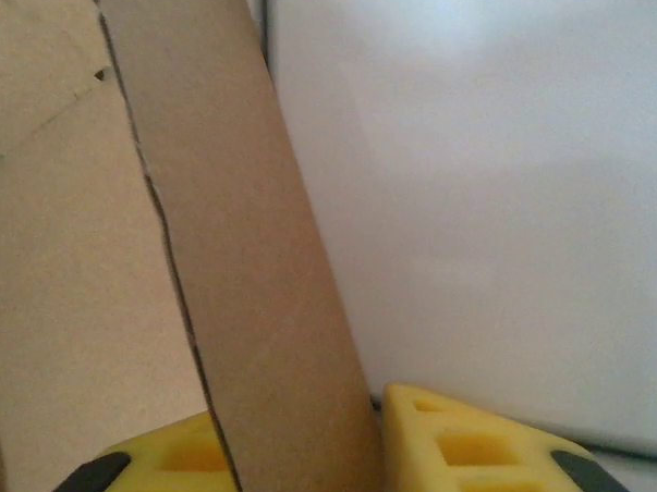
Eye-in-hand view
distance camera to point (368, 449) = 8.4cm
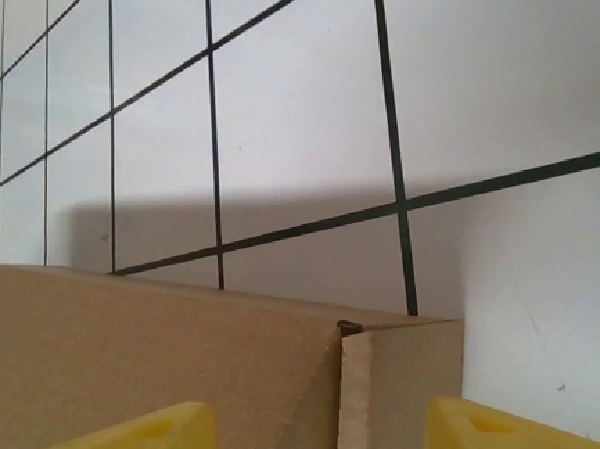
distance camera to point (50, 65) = 41.3cm
